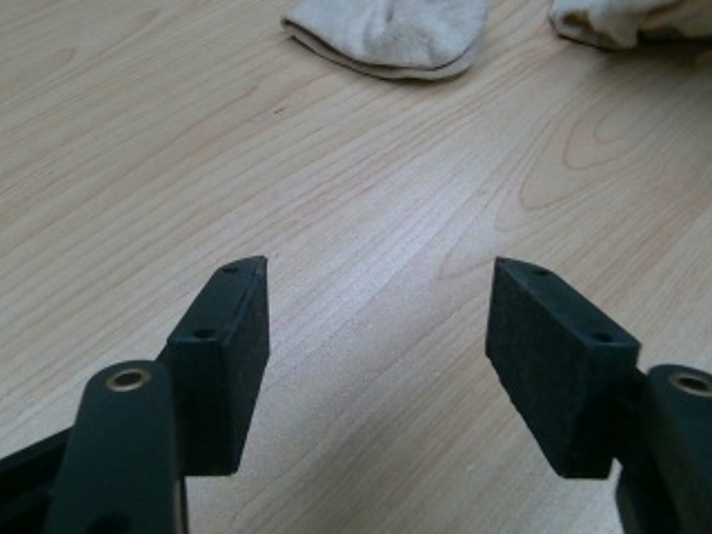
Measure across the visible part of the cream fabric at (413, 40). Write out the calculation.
Real size ≈ 8.5 cm
Edge pixels: (301, 40), (479, 40)
Size in the image = 479 - 301 = 178 px
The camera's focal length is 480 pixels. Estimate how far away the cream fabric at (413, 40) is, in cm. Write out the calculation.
Distance = focal length * real size / size in the image = 480 * 8.5 / 178 = 22.9 cm
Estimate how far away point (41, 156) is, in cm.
20.4
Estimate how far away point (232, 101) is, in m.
0.220
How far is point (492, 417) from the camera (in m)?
0.139
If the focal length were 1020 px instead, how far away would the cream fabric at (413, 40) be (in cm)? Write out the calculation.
Distance = focal length * real size / size in the image = 1020 * 8.5 / 178 = 48.7 cm
